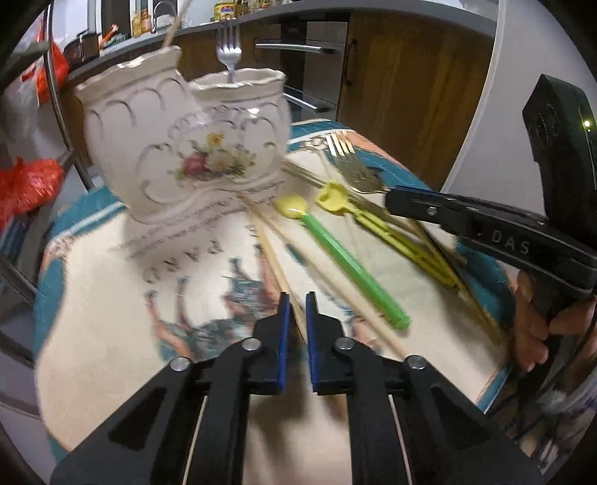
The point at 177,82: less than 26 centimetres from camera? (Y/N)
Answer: Y.
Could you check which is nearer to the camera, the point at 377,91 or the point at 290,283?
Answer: point at 290,283
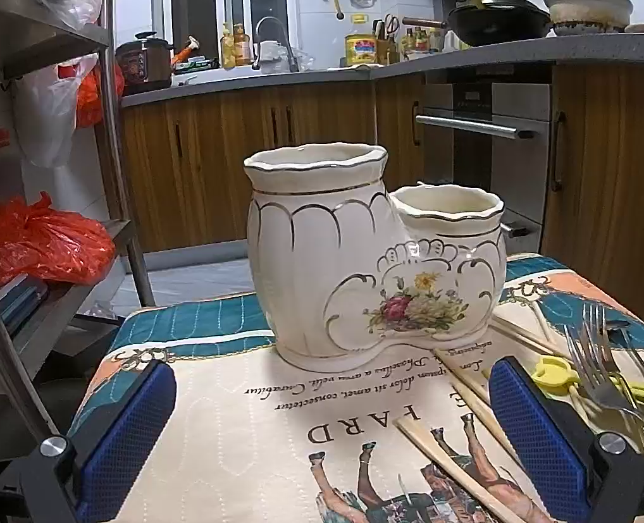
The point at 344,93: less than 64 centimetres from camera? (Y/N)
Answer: N.
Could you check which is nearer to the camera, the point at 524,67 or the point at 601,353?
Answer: point at 601,353
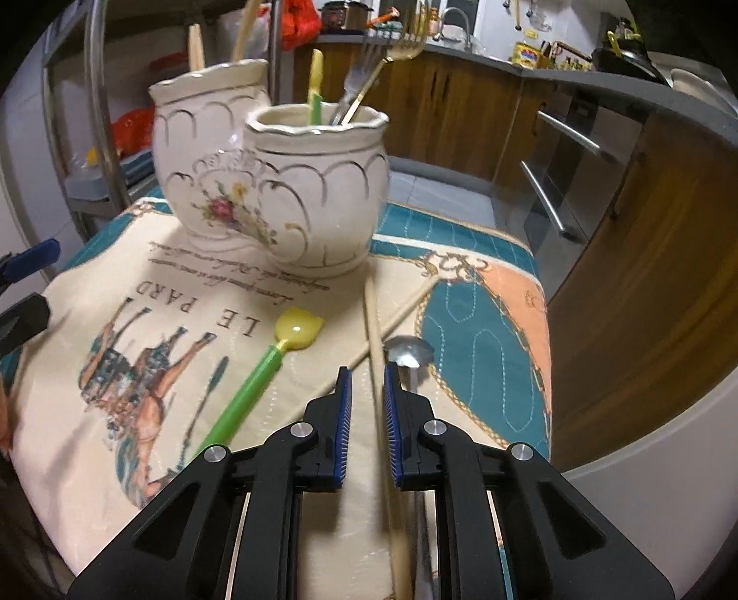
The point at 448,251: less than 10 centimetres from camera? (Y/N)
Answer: N.
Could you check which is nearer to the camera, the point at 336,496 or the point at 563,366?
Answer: point at 336,496
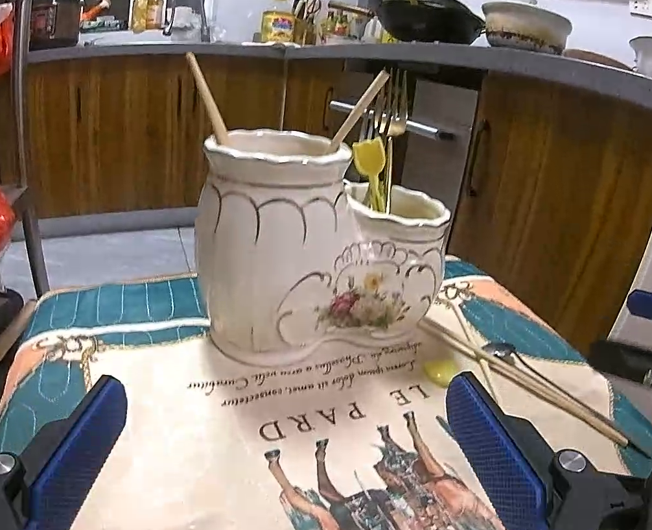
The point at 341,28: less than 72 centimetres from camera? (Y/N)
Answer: N.
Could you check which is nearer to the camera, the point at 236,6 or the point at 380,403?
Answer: point at 380,403
